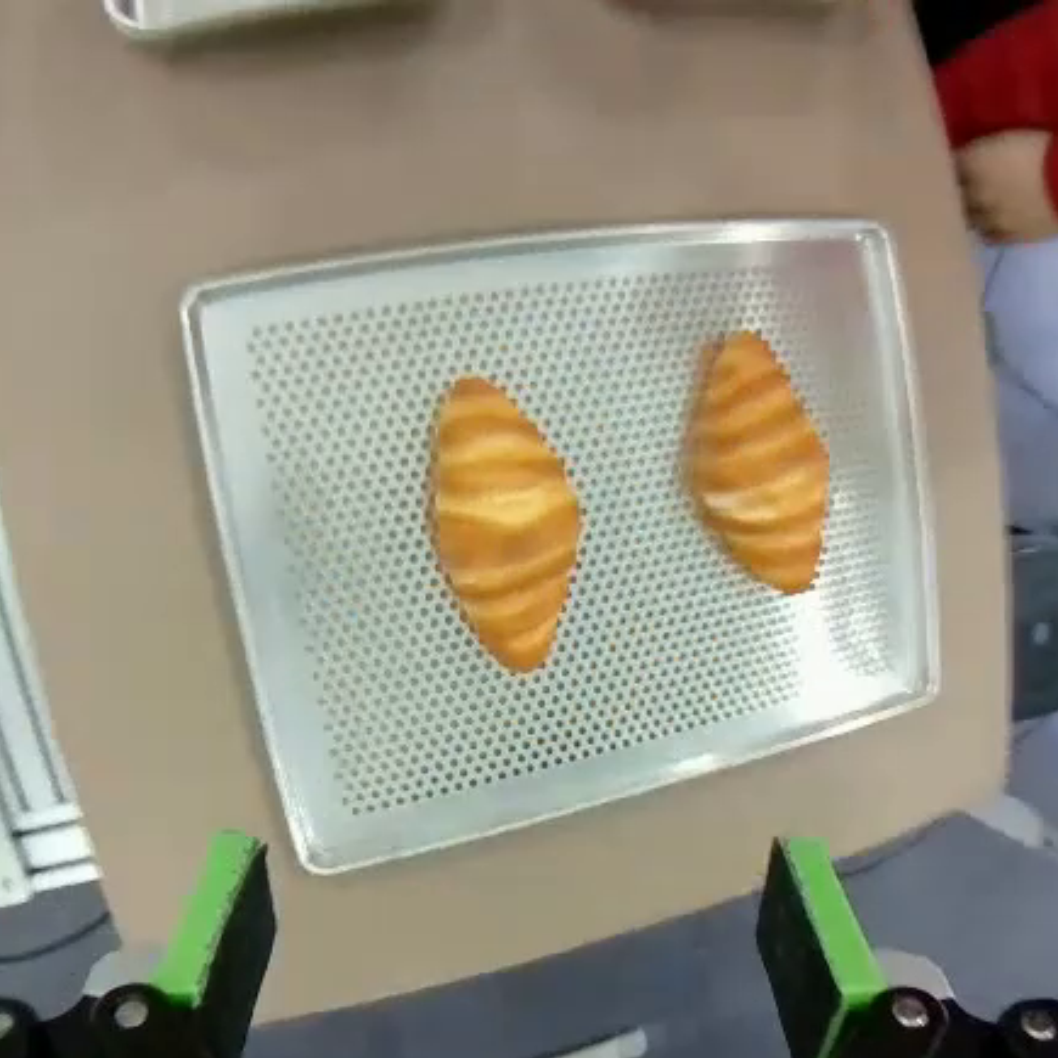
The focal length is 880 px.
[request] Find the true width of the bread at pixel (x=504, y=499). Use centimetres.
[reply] 7.0 cm.
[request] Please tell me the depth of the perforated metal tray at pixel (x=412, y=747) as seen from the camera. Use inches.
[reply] 18.1 in.
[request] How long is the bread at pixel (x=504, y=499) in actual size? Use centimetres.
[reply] 13.2 cm.
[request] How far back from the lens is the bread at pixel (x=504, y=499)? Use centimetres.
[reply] 40.4 cm.
